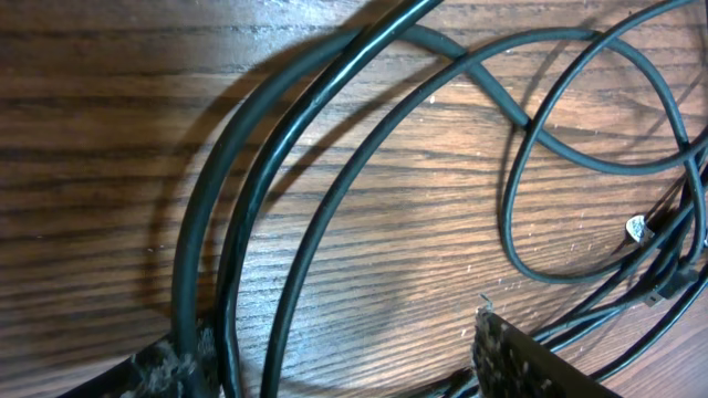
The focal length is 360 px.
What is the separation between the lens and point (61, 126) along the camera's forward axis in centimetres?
6.8

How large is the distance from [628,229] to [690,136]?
51 mm

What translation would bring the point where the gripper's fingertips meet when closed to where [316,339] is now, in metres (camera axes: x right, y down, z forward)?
(-0.011, 0.010, 0.018)

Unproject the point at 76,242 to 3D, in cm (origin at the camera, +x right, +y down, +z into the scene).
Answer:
(-5.9, 0.9, 7.6)

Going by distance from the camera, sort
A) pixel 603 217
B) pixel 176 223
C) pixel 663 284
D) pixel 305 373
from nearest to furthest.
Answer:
1. pixel 176 223
2. pixel 305 373
3. pixel 603 217
4. pixel 663 284

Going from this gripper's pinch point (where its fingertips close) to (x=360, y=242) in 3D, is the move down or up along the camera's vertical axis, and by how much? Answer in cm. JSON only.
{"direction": "up", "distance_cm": 2.1}

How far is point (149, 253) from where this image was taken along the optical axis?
0.271 feet

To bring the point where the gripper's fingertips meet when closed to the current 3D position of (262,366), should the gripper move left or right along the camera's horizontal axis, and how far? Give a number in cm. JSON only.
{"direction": "left", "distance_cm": 2.7}

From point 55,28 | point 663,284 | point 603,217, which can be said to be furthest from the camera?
point 663,284

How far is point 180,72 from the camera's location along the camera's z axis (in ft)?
0.240

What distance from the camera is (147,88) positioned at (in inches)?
2.82

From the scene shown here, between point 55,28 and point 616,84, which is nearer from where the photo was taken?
point 55,28

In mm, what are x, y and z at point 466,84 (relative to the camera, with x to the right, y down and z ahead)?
(32, -33, 103)

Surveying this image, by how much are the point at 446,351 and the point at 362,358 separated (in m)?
0.039

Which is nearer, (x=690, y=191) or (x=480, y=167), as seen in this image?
(x=480, y=167)

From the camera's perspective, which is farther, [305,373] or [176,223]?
[305,373]

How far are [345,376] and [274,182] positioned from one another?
0.248 feet

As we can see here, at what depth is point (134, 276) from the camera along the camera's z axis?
0.272ft

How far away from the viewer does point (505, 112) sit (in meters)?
0.112

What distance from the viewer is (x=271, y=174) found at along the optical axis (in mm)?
84

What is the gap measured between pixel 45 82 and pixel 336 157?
0.198 feet

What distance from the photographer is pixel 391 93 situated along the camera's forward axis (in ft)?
0.310

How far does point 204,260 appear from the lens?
0.089 meters

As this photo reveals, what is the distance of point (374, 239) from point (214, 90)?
0.060 metres

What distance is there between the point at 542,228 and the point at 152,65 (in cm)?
14.0

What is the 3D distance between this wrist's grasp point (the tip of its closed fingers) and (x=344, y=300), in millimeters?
17

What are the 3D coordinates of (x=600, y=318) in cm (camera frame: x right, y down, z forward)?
(12.3, 6.0, 17.9)
